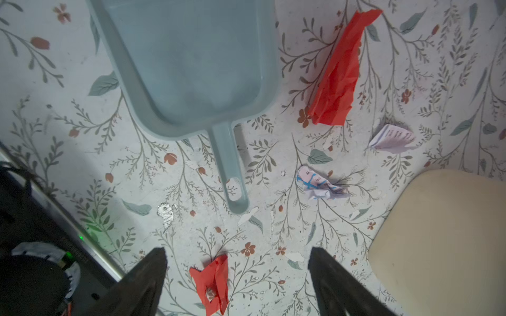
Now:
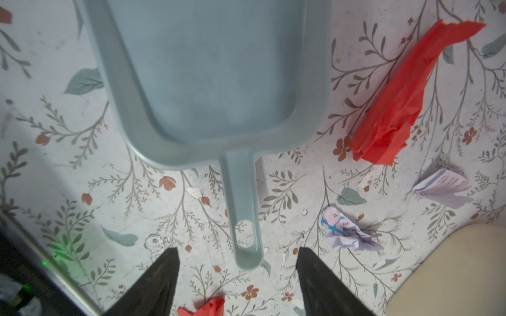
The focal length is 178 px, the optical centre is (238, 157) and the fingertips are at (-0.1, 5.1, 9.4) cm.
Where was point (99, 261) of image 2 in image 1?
[122, 230]
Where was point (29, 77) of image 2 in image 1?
[62, 86]
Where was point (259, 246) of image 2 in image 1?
[246, 197]
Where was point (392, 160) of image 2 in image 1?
[343, 121]
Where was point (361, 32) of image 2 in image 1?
[303, 26]
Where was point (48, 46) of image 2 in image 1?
[75, 62]
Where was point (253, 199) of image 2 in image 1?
[237, 159]
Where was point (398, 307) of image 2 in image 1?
[378, 253]
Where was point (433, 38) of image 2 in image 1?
[352, 23]
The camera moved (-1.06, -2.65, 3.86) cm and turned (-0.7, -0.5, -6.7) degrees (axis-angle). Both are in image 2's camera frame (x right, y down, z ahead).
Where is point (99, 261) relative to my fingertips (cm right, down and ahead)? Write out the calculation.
Same point in image 1: (122, 230)
Lens distortion: small
With the camera's turn undone = (122, 230) rotated by (0.7, 0.5, 6.7) degrees = (117, 213)
Disparity in y = 213 − 261 = -48 px
Pixels from centre = 213 − 157 = 56 px
Depth = (focal length × move down − pixels from centre × move ahead) / disparity = (178 × (-2.65) − 56 × 3.86) / (-48) = (-471.7 − 216.16) / (-48) = -687.86 / (-48) = 14.3 cm
Right of the camera ≈ -11.1 cm
Down from the camera ≈ 7.9 cm
From the fingertips = (right, down, depth) − fingertips = (-11.1, 7.9, 14.3) − (-0.1, 5.1, 9.4) = (-11.0, 2.8, 4.9) cm
Between the fingers? no
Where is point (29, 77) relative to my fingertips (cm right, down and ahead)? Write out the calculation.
Same point in image 1: (62, 86)
Lens distortion: small
With the camera's turn undone = (62, 86) rotated by (0.7, 0.5, 6.7) degrees = (74, 64)
Disparity in x = 74 − 29 = 45 px
Pixels from centre = 74 − 238 = -164 px
Depth = (focal length × move right − pixels from centre × move ahead) / disparity = (178 × (-1.06) − (-164) × 3.86) / 45 = (-188.68 − (-633.04)) / 45 = 444.36 / 45 = 9.9 cm
Right of the camera ≈ -11.7 cm
Down from the camera ≈ -4.2 cm
From the fingertips = (right, down, depth) − fingertips = (-11.7, -4.2, 9.9) − (-0.1, 5.1, 9.4) = (-11.6, -9.3, 0.5) cm
Between the fingers? no
